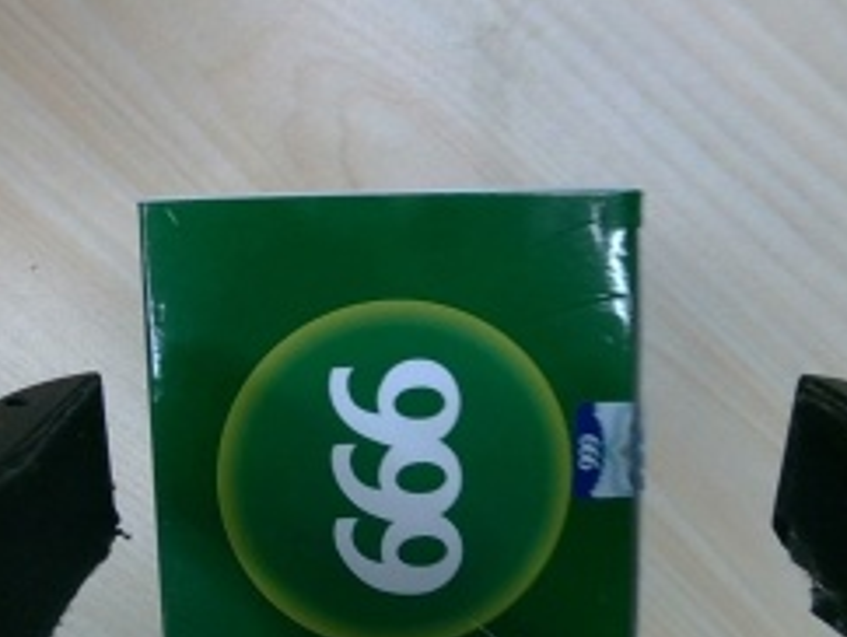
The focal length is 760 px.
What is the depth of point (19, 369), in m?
0.186
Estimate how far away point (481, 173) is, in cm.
18.8
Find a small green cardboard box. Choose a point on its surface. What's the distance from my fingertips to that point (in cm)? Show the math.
Where the fingertips would meet: at (433, 400), depth ≈ 11.2 cm
Small green cardboard box: at (393, 330), depth ≈ 11.3 cm
Forward = object depth - fingertip depth = 11.3 - 11.2 = 0.1 cm
Right of the fingertips ≈ -0.6 cm
Down from the fingertips ≈ -1.0 cm
Straight-line distance = √(forward² + right² + down²) = √(0.1² + (-0.6)² + (-1.0)²) = 1.2 cm
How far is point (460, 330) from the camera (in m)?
0.114
